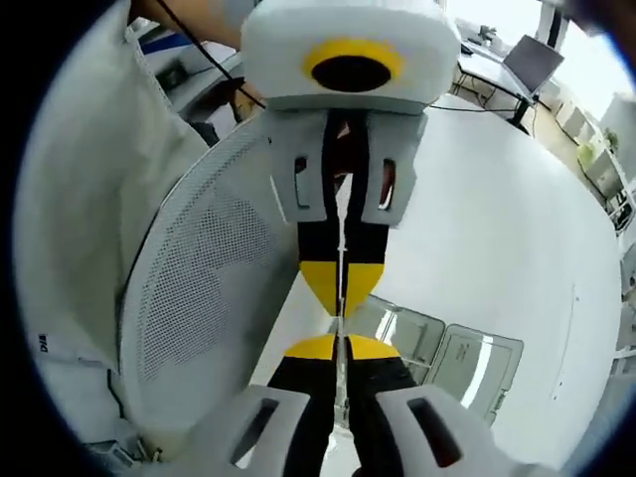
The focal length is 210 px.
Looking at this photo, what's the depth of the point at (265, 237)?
25.9 cm
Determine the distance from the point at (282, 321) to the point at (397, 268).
17.0 cm
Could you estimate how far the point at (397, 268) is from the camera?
27.7 cm
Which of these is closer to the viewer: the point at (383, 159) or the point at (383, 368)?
the point at (383, 368)
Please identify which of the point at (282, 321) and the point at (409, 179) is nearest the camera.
the point at (409, 179)
